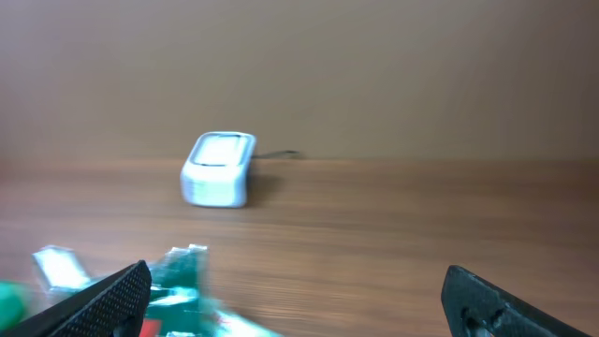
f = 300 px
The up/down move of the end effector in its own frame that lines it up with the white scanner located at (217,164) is 128mm down.
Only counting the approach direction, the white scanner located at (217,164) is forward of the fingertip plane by 377mm.
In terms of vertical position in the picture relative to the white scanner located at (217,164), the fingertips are further down.
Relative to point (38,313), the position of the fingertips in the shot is higher.
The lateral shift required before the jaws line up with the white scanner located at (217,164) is 131mm left.
